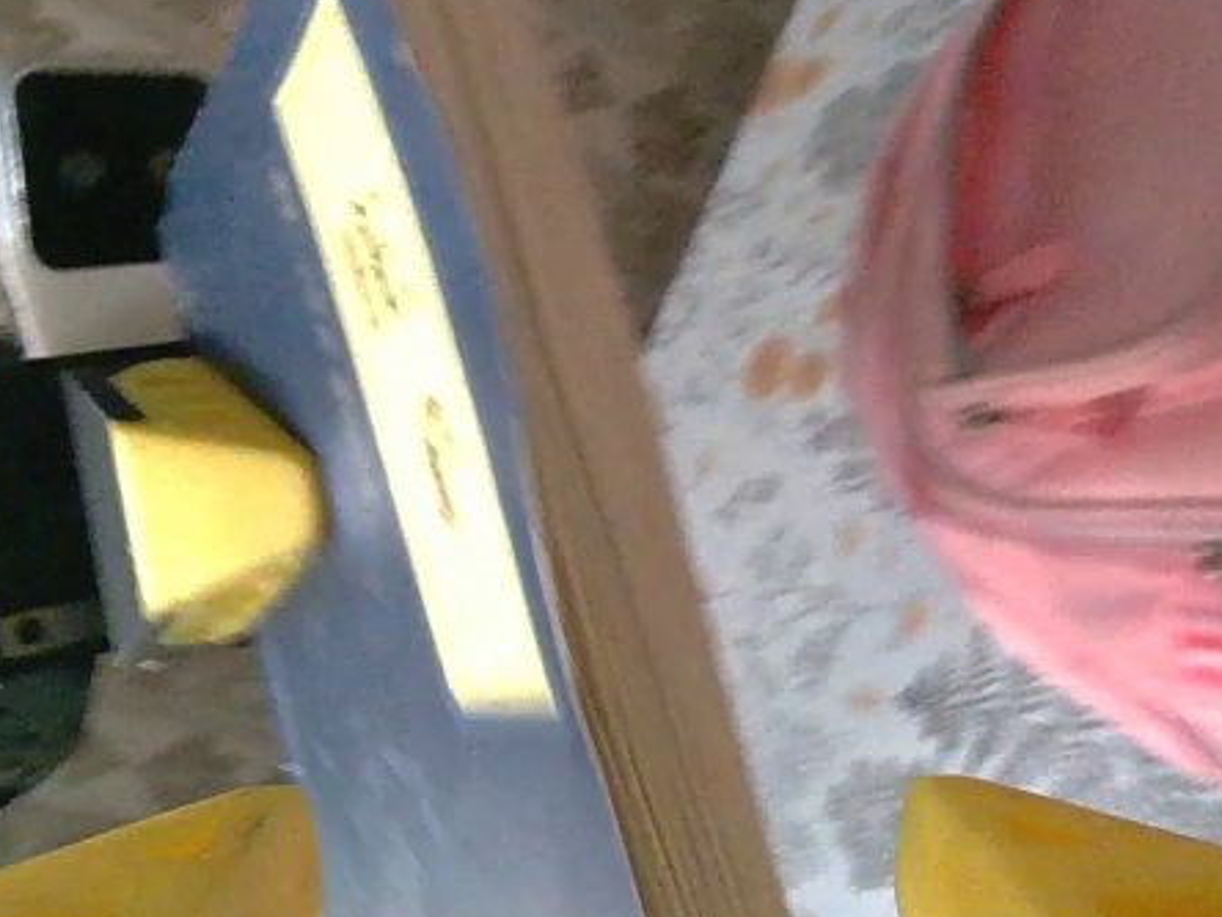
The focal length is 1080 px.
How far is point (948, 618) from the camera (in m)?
0.440
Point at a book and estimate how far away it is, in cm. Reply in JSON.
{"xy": [521, 728], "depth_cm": 12.9}
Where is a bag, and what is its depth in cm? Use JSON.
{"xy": [1157, 301], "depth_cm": 25.1}
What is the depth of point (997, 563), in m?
0.313
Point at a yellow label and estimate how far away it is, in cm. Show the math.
Position in the image: (381, 273)
Endpoints: (306, 30), (511, 713)
Size in pixels = sqrt((511 - 306)^2 + (713 - 30)^2) = 713 px
Real size: about 9.1 cm
Distance = focal length * real size / size in pixels = 1080 * 9.1 / 713 = 13.8 cm
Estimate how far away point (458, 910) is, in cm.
16.1
